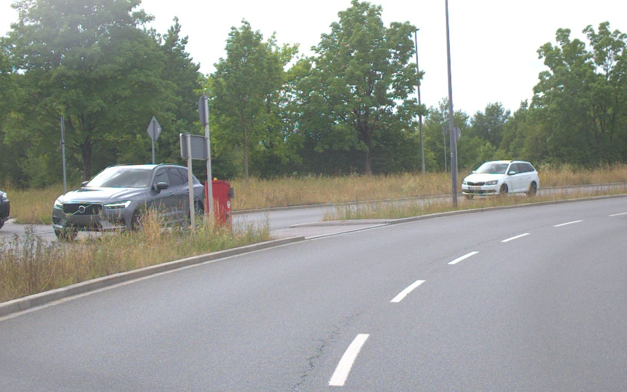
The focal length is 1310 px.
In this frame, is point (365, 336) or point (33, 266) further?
point (33, 266)

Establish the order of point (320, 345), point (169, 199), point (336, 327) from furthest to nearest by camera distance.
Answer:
point (169, 199) > point (336, 327) > point (320, 345)

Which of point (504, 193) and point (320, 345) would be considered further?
point (504, 193)

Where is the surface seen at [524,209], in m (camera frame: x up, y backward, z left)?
(-0.41, -39.68, -6.38)

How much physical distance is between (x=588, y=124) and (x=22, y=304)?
64.9m

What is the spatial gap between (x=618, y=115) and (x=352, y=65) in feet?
52.6

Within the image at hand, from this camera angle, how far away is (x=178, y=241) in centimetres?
2351

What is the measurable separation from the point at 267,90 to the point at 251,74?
1.07 meters

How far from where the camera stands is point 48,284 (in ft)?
50.9

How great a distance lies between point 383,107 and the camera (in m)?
68.8

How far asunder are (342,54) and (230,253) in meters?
47.5

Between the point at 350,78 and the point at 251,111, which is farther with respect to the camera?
the point at 350,78

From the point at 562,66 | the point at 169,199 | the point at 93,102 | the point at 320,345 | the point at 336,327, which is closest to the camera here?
the point at 320,345

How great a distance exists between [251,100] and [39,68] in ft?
33.9

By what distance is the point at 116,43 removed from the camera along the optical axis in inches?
2462

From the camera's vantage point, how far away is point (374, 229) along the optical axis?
98.9 ft

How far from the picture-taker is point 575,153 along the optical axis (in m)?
75.2

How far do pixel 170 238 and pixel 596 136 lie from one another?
54113 mm

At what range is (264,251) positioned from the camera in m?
23.2

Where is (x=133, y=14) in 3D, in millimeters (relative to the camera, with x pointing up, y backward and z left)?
(8571, -62562, 8564)

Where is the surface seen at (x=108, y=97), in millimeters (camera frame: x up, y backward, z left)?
(4547, -61423, 9589)

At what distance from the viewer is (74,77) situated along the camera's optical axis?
2390 inches

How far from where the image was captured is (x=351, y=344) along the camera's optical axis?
11701 mm
